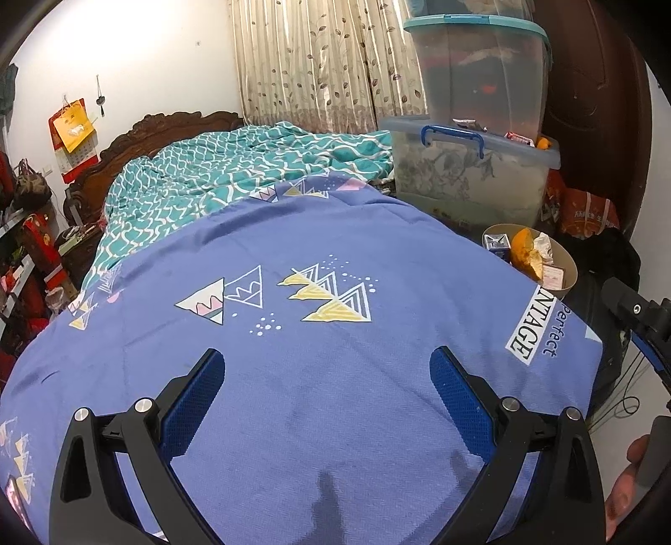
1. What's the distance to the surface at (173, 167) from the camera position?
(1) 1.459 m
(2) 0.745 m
1
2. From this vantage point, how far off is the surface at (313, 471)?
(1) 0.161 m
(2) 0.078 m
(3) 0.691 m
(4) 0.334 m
1
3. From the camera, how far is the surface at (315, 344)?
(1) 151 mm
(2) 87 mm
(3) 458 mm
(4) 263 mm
4
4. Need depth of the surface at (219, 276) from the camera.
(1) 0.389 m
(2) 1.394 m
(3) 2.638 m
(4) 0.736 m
1
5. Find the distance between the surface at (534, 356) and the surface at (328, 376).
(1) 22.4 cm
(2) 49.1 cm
1
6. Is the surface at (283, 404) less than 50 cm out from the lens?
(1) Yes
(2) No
1
